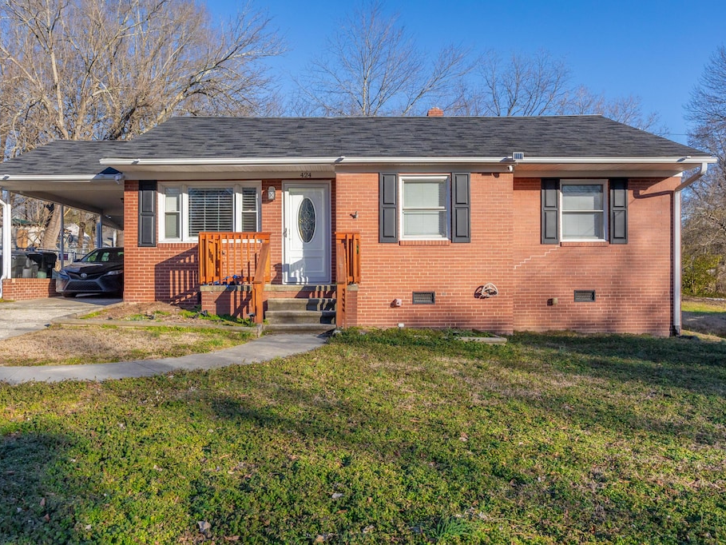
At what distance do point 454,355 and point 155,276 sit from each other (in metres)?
6.43

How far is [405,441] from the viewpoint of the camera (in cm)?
352

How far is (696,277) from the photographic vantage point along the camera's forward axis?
20.4 m

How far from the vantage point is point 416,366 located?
5.87 m

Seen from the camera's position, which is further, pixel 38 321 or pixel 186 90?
pixel 186 90

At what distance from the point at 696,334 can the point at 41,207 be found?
107ft

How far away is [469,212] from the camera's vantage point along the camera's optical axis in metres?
8.77

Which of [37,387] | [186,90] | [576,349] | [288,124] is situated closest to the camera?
[37,387]

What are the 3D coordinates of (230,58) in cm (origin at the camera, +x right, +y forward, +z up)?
(-603, 2126, 970)

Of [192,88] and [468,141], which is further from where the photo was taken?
[192,88]

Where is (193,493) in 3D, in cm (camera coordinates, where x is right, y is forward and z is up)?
(-98, 271, -128)

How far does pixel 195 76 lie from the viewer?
21045 mm

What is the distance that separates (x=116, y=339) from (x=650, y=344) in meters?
8.33

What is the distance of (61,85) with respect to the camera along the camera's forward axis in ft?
62.9

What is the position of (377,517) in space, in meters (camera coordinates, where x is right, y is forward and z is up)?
(0.07, 2.51, -1.30)

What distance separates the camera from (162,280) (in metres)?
9.66

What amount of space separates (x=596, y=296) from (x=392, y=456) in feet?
24.7

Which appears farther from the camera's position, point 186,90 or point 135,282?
point 186,90

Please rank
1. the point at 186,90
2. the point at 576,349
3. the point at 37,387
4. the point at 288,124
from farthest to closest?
1. the point at 186,90
2. the point at 288,124
3. the point at 576,349
4. the point at 37,387

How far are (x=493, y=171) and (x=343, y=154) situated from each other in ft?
9.20

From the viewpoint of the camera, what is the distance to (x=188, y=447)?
3.31m

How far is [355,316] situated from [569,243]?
453 cm

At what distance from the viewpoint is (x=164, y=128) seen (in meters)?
11.0
